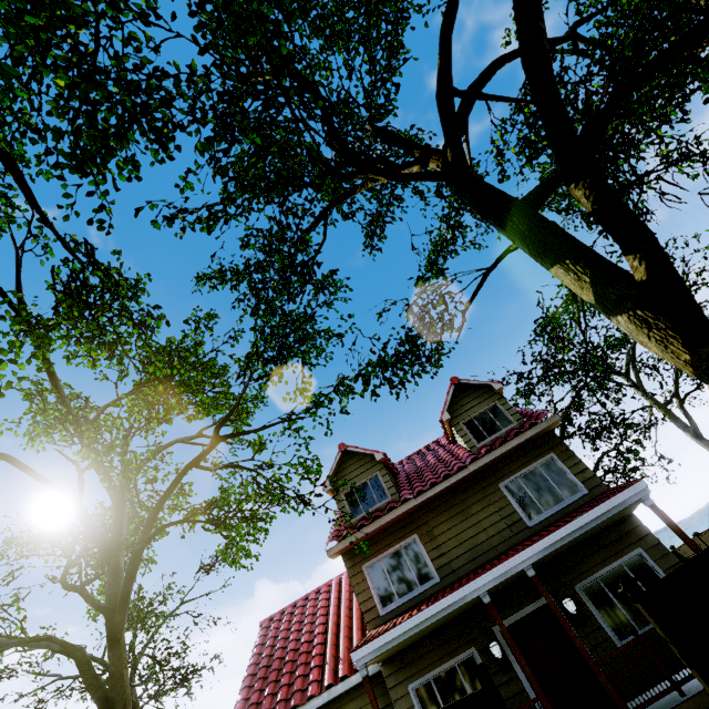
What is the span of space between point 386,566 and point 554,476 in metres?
5.87

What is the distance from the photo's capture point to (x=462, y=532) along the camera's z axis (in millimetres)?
10781

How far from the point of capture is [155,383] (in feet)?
36.7

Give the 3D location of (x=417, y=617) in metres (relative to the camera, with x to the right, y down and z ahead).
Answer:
(1.46, 6.15, 8.29)

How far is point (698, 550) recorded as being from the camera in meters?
7.47

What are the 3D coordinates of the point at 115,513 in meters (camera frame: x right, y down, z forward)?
(-8.47, 5.64, 12.58)

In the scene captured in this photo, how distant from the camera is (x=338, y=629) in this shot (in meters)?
12.0

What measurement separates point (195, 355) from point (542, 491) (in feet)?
44.3

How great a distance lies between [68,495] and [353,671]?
11168 mm

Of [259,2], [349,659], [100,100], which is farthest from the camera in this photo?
[349,659]

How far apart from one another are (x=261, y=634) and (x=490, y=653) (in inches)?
363

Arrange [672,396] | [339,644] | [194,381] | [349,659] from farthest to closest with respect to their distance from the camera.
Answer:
1. [672,396]
2. [194,381]
3. [339,644]
4. [349,659]

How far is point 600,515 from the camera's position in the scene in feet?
27.1

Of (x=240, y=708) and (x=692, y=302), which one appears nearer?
(x=692, y=302)

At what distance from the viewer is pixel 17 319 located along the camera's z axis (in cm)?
842

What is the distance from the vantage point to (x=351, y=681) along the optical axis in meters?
9.93

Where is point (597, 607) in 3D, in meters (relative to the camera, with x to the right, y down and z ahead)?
(6.07, 6.31, 8.84)

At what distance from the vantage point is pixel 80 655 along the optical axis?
403 inches

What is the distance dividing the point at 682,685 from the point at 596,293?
7.85 m

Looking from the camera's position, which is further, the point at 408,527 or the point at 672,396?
the point at 672,396

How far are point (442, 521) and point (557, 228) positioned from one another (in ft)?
31.0

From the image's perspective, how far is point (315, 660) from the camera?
11.1 meters

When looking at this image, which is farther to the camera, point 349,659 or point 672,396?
point 672,396
